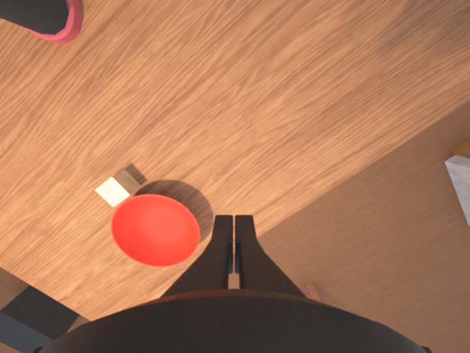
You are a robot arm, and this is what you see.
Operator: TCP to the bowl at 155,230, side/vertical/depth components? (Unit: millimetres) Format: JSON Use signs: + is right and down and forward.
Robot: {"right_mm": -187, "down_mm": 207, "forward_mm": 281}
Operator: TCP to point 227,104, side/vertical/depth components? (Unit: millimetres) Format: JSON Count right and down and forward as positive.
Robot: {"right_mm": -13, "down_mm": -70, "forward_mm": 288}
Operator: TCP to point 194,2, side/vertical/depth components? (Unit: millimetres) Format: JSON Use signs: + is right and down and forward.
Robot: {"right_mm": -63, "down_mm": -220, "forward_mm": 286}
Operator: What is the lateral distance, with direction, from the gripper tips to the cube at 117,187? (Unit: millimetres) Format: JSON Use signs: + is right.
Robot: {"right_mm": -221}
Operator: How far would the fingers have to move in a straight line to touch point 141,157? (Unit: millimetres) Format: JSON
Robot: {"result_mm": 343}
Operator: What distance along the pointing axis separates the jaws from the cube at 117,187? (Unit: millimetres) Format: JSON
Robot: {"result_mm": 237}
